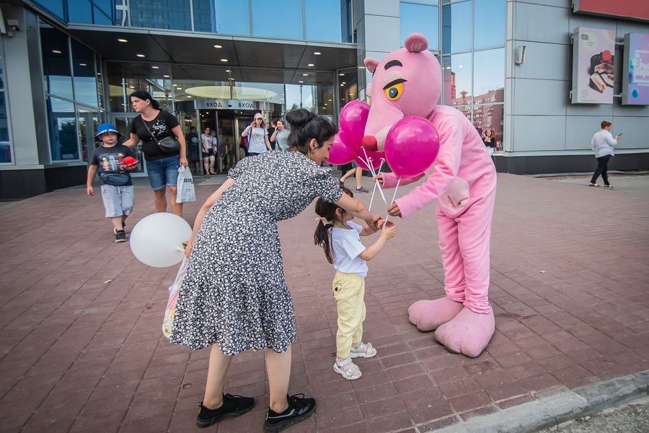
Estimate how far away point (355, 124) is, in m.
2.818
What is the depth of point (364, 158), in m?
2.879
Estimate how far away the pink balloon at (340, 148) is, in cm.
284.6
